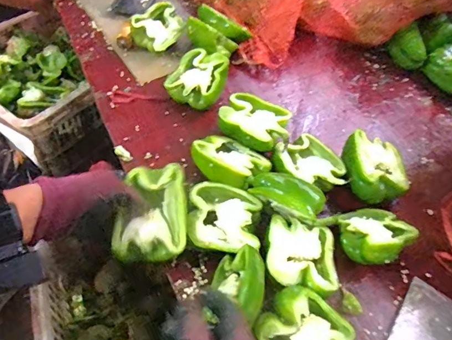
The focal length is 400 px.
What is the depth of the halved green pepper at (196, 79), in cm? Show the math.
Edge pixels: (219, 52), (191, 108)
Actual size ≈ 10.4 cm
Size in the image = √((219 - 191)² + (108 - 52)²) = 63 px
Depth = focal length × actual size / size in the image = 400 × 10.4 / 63 = 66.0 cm
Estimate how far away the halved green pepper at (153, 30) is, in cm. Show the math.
Edge pixels: (129, 27), (185, 27)
Actual size ≈ 10.4 cm
Size in the image = 185 - 129 = 56 px
Depth = focal length × actual size / size in the image = 400 × 10.4 / 56 = 74.3 cm
